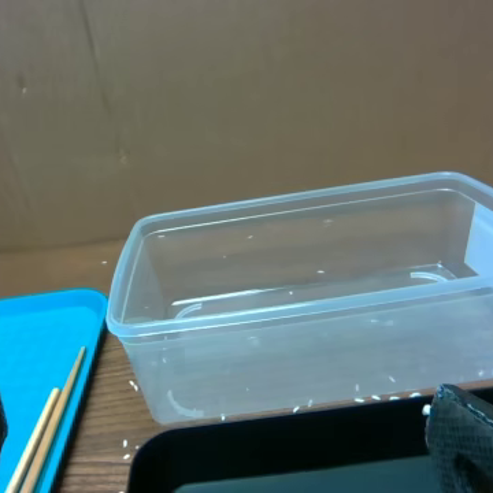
Q: side-to-side offset of the wooden chopstick at <58, 412> from fingertips
A: left: 122 millimetres
Q: Say whether I should move up or down, in my camera's view, to point at the wooden chopstick at <58, 412>.
A: down
